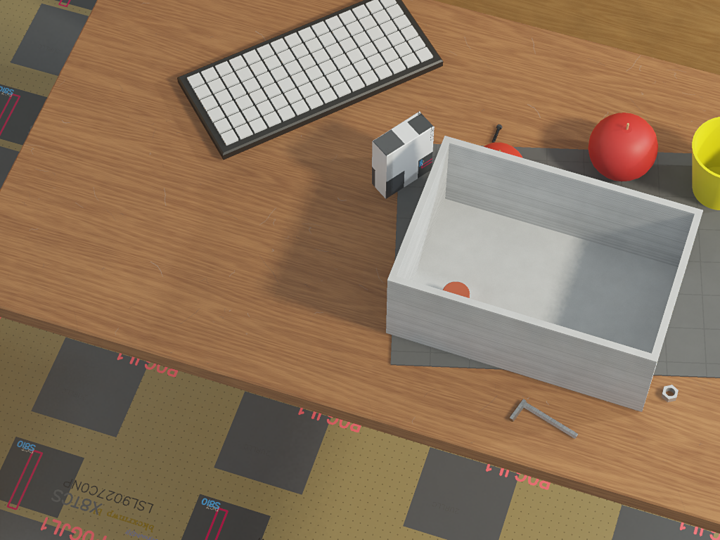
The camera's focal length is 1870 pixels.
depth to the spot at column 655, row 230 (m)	2.1
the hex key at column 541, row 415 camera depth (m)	2.1
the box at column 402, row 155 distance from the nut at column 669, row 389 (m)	0.4
